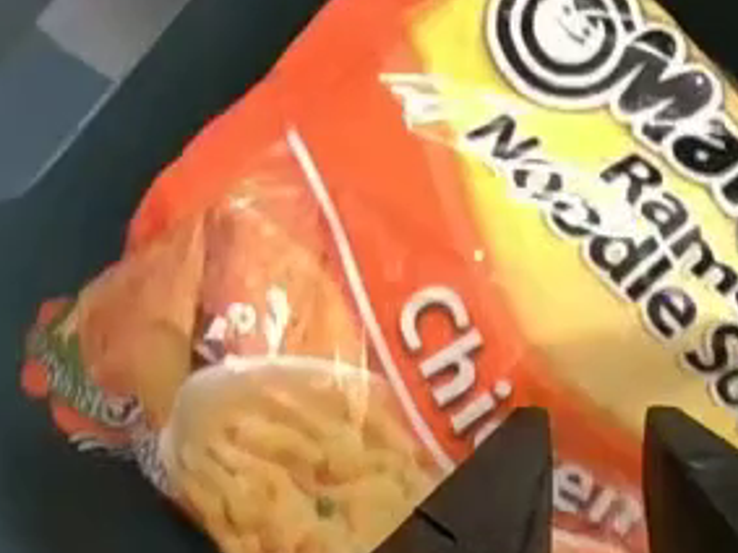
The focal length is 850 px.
Operator: Estimate how far point column 340, row 246 lies from the orange Maruchan noodles near column 616, row 340 in the physical scene.
Robot: 43 millimetres
Operator: distance from camera to the orange Maruchan noodles near column 616, row 340?
Robot: 117 millimetres
Operator: What is the distance between the camera and point column 389, row 217?
Robot: 129 millimetres
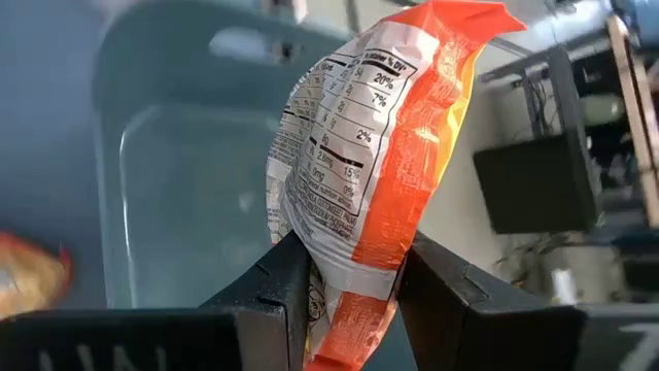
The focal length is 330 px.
Operator: Estimate how far point column 448, row 22 lies from the orange noodle packet near column 381, row 166 in the physical scene.
Robot: 36 millimetres
Operator: distance from camera to point column 635, row 285?
Robot: 3270 millimetres
Operator: What is the distance between the camera and the orange noodle packet near column 381, row 166?
Robot: 75 millimetres
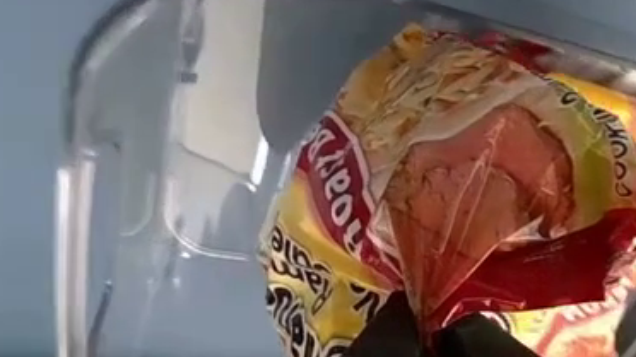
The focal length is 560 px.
Operator: Estimate how far the red-yellow packet near column 505, row 195 lies from point column 252, row 105 in the physical scene.
Robot: 144 millimetres
Operator: distance from camera to point column 252, row 105?
Robot: 224 millimetres
Operator: What is the distance between the camera and point column 527, row 204?
Robot: 96 millimetres
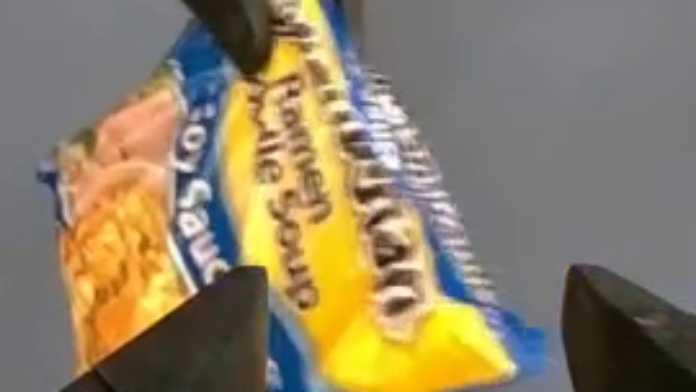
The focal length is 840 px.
Operator: Estimate how far point column 14, row 73 lies from point column 78, row 60 in the physical scene.
Robot: 27 millimetres
Operator: distance from camera to point column 153, row 150?
Robot: 203 millimetres
Operator: What is the distance between the camera and the packet near column 308, row 266?
Robot: 171 millimetres
